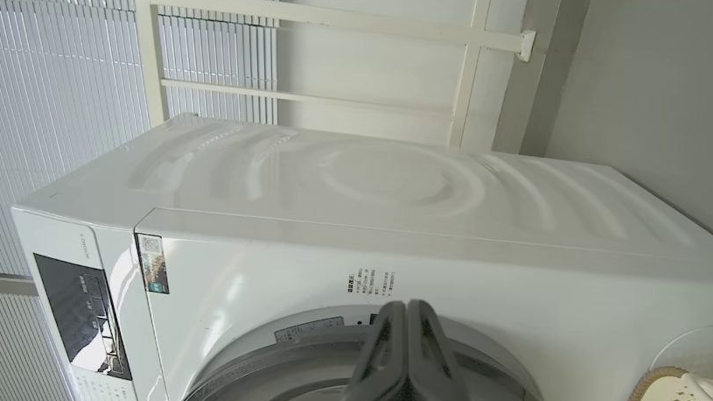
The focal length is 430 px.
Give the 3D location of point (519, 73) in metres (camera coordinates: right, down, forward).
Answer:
(0.475, -0.368, 1.303)

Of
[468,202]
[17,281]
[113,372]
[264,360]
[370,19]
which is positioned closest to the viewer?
[264,360]

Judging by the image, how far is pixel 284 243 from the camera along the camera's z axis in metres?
0.446

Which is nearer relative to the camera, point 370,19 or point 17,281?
point 370,19

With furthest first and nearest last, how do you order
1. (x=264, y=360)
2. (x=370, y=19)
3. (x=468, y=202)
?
(x=370, y=19) → (x=468, y=202) → (x=264, y=360)

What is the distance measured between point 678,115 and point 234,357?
0.797m

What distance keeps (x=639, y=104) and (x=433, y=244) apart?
63.4cm

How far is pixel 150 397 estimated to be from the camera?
1.704ft

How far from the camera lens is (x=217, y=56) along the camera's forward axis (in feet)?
4.508

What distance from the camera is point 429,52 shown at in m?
1.361

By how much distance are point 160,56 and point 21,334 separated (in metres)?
1.355

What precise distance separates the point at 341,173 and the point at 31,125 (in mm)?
1294

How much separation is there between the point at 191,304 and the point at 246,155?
0.282m

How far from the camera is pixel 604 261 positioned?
463mm

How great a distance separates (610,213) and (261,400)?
1.821 feet

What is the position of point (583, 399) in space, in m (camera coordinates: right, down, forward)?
(0.291, 0.252, 0.494)

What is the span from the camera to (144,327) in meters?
0.484

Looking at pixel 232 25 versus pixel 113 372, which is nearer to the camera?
pixel 113 372

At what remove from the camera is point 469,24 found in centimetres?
131.8

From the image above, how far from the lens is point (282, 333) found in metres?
0.452

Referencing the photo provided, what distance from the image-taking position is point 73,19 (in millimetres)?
1348

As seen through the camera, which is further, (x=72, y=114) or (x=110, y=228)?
(x=72, y=114)

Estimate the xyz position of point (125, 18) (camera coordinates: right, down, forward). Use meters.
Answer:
(-0.647, -0.500, 1.347)
